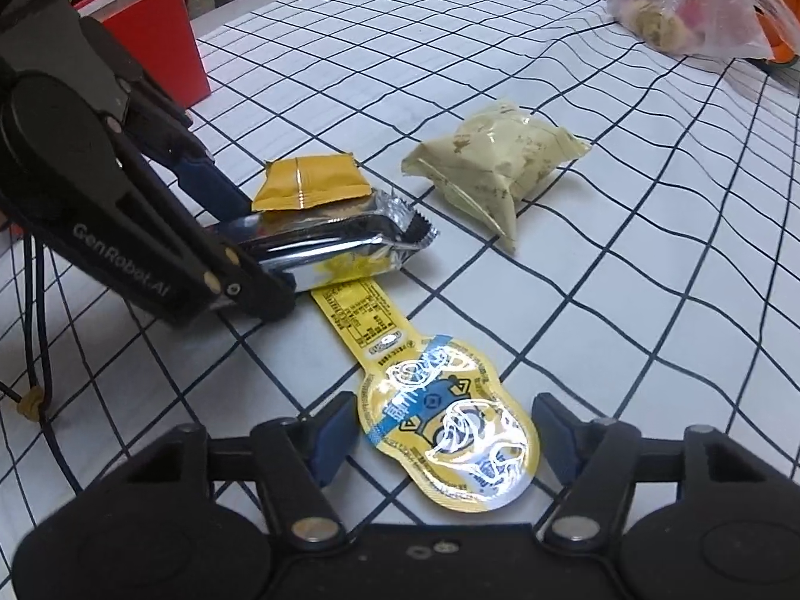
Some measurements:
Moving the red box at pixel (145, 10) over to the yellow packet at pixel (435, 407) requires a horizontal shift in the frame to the right.
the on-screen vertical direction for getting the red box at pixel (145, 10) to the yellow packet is down
